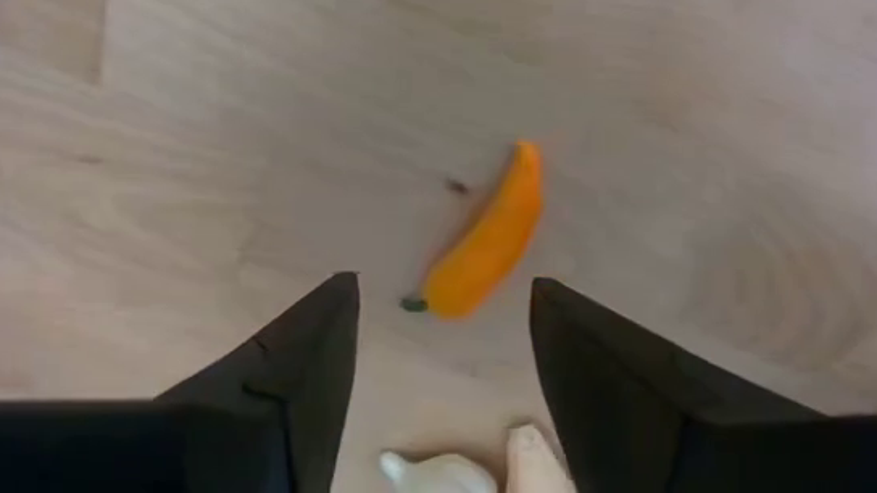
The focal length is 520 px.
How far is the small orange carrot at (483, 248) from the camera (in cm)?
13.9
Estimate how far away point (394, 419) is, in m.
0.180
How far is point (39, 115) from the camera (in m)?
0.135
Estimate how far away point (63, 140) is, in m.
0.139
